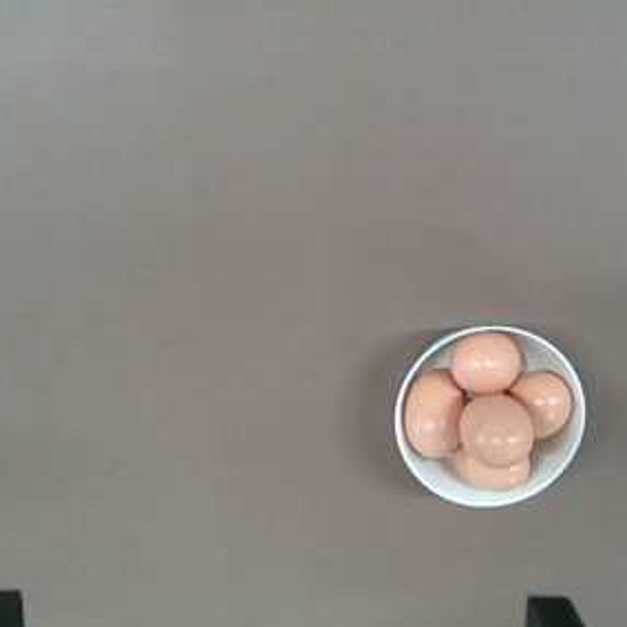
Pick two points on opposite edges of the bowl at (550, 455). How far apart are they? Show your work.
Actual size ≈ 11.8 cm
Opposite edges: (394, 416), (583, 416)
Apparent size = 583 - 394 = 189 px
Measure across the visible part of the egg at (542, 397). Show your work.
Actual size ≈ 3.7 cm
Opposite edges: (528, 374), (561, 426)
Apparent size = sqrt((561 - 528)^2 + (426 - 374)^2) = 62 px
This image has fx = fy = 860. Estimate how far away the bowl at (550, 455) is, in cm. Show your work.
Depth = focal length * actual size / apparent size = 860 * 11.8 / 189 = 53.7 cm
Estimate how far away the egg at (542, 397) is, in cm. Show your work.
Depth = focal length * actual size / apparent size = 860 * 3.7 / 62 = 51.3 cm
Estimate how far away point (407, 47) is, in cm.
52.4
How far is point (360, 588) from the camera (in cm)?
60.3
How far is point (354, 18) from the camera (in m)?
0.520
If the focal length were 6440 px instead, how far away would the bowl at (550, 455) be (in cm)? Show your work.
Depth = focal length * actual size / apparent size = 6440 * 11.8 / 189 = 402.1 cm
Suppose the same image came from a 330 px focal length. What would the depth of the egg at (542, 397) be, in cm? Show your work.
Depth = focal length * actual size / apparent size = 330 * 3.7 / 62 = 19.7 cm
